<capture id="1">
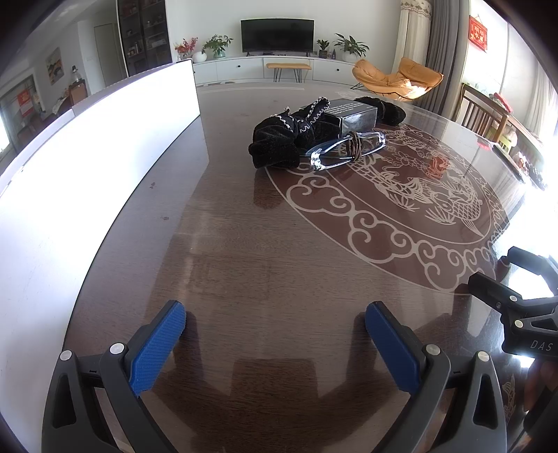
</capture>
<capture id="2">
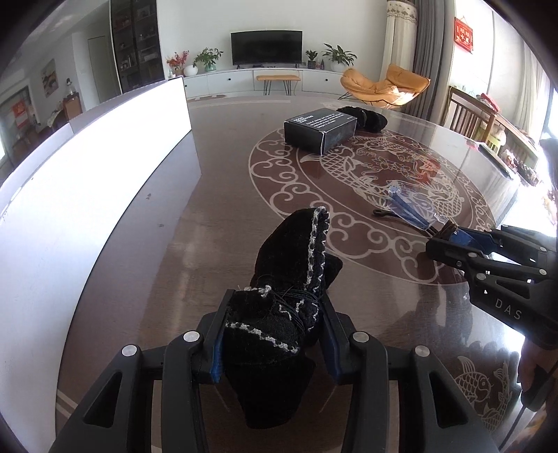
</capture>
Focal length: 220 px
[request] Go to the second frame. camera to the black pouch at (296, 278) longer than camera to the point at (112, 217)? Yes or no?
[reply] no
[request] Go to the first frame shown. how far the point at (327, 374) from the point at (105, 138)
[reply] 23 cm
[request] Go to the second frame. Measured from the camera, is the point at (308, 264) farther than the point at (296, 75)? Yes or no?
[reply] no
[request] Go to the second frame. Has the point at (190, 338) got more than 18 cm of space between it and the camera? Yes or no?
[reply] no
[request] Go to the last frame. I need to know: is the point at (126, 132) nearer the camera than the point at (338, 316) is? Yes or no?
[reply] no
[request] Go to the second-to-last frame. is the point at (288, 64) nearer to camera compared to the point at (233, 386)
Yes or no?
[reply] no
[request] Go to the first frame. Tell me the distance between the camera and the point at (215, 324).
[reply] 11 cm
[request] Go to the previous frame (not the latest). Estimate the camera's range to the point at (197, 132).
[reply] 25 cm
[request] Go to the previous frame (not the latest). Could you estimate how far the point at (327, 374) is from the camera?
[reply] 9 cm
